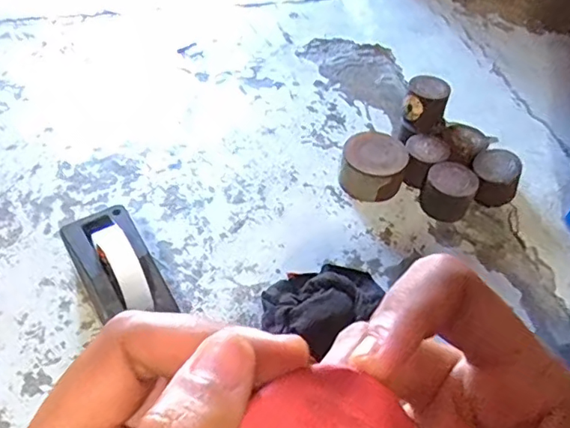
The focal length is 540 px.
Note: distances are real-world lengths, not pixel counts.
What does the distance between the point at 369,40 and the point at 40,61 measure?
2.031 feet

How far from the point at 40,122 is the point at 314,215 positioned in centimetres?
46.5

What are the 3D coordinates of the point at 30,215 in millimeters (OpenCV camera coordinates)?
(-344, 2, 706)

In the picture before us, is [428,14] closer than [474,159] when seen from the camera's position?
No

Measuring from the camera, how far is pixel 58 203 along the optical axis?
0.73 meters

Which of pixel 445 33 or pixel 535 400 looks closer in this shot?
pixel 535 400

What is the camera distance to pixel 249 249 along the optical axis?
694mm

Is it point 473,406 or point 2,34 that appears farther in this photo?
point 2,34

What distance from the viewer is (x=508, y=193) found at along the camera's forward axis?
2.421 feet

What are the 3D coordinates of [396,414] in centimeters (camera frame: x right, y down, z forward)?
(2.7, 4.8, 13.1)

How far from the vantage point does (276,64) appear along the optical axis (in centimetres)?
99.5

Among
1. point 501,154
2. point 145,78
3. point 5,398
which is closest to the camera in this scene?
point 5,398

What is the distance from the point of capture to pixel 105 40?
3.347ft

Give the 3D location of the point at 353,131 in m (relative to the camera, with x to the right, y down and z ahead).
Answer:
(0.109, -0.132, 0.871)

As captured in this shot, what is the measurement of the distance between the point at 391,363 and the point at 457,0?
116.7 centimetres

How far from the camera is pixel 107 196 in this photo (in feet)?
2.43

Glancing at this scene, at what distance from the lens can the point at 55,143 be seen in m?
0.81

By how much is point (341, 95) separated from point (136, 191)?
1.307 feet

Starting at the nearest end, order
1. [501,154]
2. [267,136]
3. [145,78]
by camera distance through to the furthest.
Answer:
[501,154]
[267,136]
[145,78]

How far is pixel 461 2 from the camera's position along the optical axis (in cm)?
114.3

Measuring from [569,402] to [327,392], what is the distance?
80 millimetres

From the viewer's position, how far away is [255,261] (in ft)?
2.24

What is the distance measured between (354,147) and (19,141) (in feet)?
1.66
